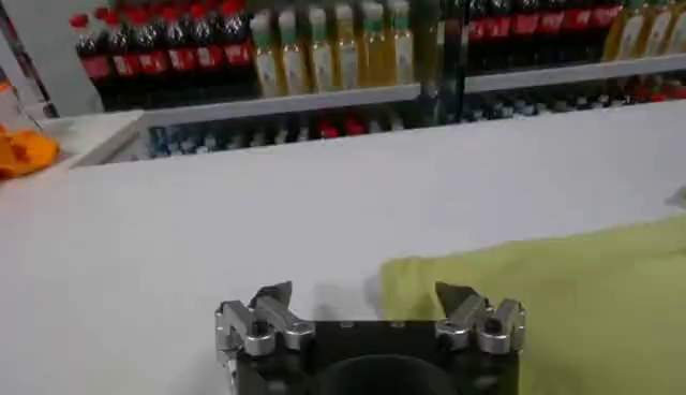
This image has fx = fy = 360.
pixel (276, 239) distance from lens	30.7 centimetres
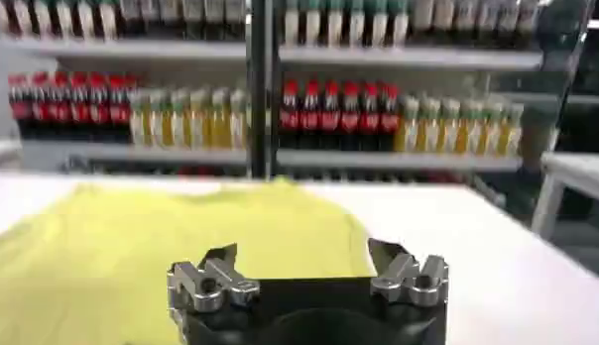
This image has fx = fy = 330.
pixel (581, 34) distance from lens	100.6 centimetres
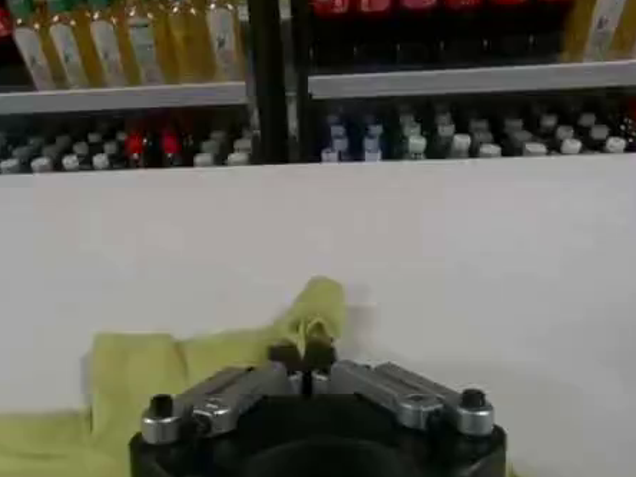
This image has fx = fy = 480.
pixel (282, 96) distance from lens	78.9 centimetres
